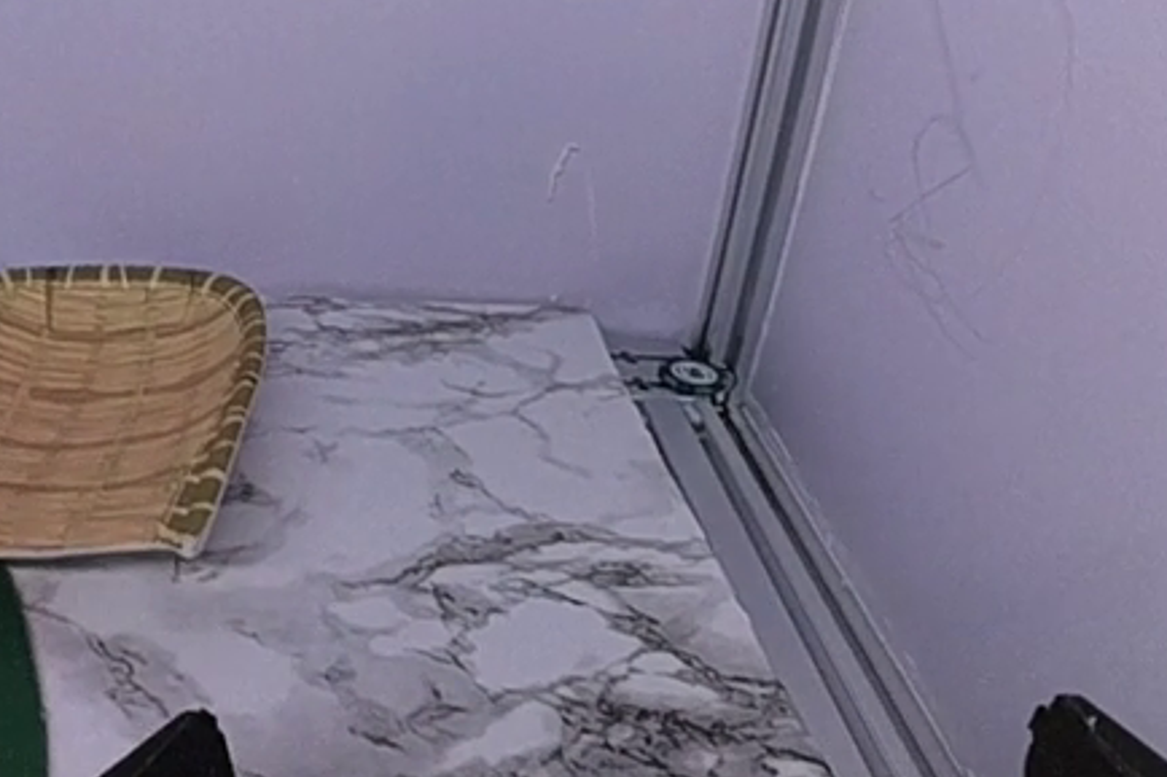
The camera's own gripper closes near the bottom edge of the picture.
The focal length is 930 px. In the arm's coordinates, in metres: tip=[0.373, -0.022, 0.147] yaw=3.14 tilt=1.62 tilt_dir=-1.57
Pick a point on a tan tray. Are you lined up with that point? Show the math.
Tan tray: pixel (60, 410)
Going straight down, the gripper lands: below the image
Gap right in the image ≈ -0.221 m
Gap up in the image ≈ 0.231 m
Image right, in the arm's axes = (cos(yaw), sin(yaw)) = (cos(3.14), sin(3.14)) = (-1.000, 0.002)
Image up, in the arm's axes = (-sin(yaw), cos(yaw)) = (-0.002, -1.000)
Move = gap right × image right + gap up × image up = -0.221 × (-1.000, 0.002) + 0.231 × (-0.002, -1.000) = (0.221, -0.231) m
New position = tip + move = (0.373, -0.022) + (0.221, -0.231) = (0.594, -0.253) m
Distance to move = √(0.221² + (-0.231)²) = 0.320 m
Lined up (within 0.02 m)? 0.320 ≥ 0.02, so no
